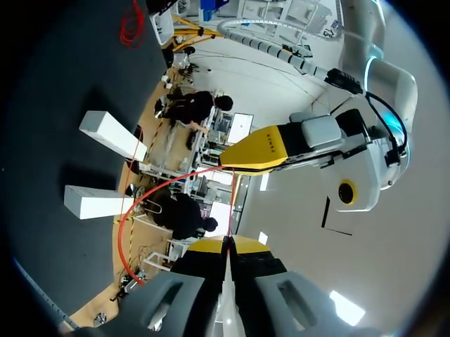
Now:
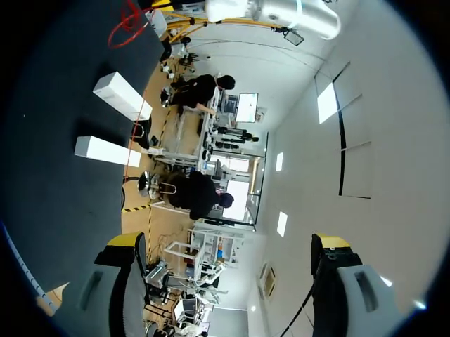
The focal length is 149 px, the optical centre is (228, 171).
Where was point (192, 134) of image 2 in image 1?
[181, 145]
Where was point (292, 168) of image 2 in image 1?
[277, 191]
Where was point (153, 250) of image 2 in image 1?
[133, 261]
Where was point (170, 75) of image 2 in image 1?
[168, 85]
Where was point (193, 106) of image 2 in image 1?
[186, 122]
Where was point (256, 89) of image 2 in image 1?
[253, 110]
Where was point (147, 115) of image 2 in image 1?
[141, 157]
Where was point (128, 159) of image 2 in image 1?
[121, 208]
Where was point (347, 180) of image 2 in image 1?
[331, 214]
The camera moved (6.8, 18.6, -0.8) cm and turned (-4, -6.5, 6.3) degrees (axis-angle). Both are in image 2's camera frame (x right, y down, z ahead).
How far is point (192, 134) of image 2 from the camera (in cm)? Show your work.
Match in image 1: (181, 145)
Lens distortion: small
With the camera's turn undone = (181, 145) rotated by (4, 6.5, -6.3) degrees = (195, 139)
Shift in y = 139 - 134 = 5 px, too small to triangulate
Depth by eye ≈ 366.6 cm
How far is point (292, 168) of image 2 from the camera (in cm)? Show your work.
Match in image 1: (277, 191)
Lens distortion: small
With the camera's turn undone = (277, 191) rotated by (4, 6.5, -6.3) degrees = (298, 175)
Shift in y = 175 - 168 = 7 px, too small to triangulate
Depth by eye ≈ 357.1 cm
